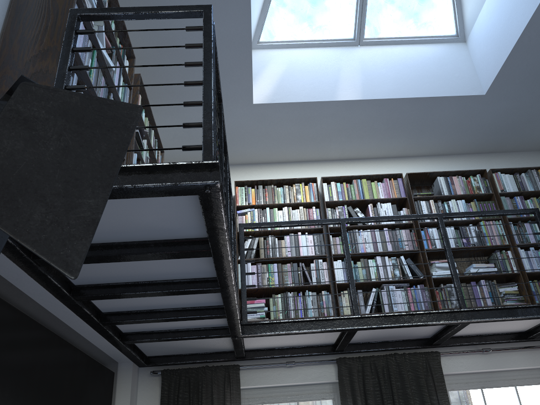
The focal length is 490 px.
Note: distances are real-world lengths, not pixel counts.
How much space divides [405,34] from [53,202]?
5.08 meters

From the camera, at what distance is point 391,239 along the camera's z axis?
478 cm

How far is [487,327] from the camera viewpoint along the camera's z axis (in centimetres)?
431

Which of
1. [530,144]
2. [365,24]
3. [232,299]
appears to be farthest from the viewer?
[530,144]

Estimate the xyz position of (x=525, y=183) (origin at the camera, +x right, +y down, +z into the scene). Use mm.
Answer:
(2673, -200, 5110)

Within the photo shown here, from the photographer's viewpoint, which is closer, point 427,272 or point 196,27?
point 196,27

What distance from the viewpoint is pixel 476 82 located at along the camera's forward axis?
15.5ft

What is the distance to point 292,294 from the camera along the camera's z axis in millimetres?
4512

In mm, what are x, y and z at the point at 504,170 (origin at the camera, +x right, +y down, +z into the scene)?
(2497, -339, 5186)

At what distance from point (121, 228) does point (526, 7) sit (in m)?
3.64

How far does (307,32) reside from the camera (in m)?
4.87

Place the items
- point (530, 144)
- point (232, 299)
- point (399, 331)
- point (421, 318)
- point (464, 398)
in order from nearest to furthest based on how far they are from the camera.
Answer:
1. point (232, 299)
2. point (421, 318)
3. point (399, 331)
4. point (464, 398)
5. point (530, 144)

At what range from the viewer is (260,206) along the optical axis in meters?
4.93

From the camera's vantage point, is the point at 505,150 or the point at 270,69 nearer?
the point at 270,69

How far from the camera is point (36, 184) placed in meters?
0.43

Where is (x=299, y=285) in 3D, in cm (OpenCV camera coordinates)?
(27, 76, 452)

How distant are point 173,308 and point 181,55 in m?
2.03

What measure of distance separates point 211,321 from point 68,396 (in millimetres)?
1003

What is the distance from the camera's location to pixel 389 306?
176 inches

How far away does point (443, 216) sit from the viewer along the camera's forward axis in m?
4.16

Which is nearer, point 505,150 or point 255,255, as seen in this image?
point 255,255

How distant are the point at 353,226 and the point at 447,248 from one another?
103cm

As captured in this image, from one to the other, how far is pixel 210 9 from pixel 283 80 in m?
2.63
